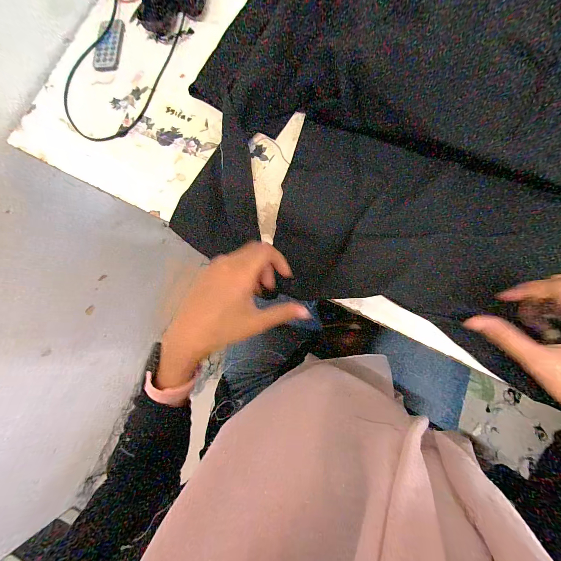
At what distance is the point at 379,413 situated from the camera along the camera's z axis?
25.6cm

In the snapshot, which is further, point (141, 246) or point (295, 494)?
point (141, 246)

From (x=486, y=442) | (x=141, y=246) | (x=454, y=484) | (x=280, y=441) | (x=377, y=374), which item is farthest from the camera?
(x=486, y=442)

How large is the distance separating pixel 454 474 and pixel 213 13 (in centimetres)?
64.0

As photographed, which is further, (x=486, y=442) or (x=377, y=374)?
(x=486, y=442)

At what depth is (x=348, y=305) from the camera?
325 millimetres

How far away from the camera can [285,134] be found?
36.6 cm

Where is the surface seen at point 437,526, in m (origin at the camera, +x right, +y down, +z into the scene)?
(0.096, 0.150, 0.167)

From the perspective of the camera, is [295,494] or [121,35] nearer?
[295,494]

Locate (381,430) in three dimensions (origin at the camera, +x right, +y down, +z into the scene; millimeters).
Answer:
(84, 125, 228)

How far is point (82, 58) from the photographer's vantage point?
41.5cm

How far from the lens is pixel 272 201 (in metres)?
0.360

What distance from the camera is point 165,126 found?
0.392 m

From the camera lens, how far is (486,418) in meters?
0.919

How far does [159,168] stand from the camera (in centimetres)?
38.9

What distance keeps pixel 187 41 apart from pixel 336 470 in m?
0.557

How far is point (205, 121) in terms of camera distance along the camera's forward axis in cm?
38.7

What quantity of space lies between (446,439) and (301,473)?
7.73 inches

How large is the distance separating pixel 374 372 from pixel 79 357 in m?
0.696

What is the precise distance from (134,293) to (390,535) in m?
0.812

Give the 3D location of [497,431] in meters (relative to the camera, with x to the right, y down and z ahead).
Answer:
(0.712, 0.495, 0.897)

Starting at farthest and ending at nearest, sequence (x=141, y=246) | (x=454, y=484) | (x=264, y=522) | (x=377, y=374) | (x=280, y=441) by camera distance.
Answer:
(x=141, y=246), (x=377, y=374), (x=454, y=484), (x=280, y=441), (x=264, y=522)

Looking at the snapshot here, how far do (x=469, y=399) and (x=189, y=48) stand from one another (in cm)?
123.5
